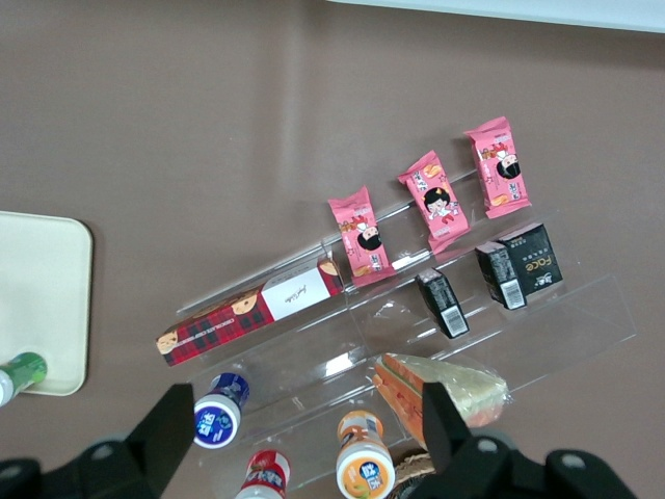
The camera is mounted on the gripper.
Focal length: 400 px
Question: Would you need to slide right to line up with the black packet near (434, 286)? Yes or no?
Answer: yes

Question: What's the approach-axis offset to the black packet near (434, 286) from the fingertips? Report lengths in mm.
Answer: 294 mm

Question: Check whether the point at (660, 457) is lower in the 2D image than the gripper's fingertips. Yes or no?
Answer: yes

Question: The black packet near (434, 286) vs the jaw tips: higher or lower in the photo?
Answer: higher

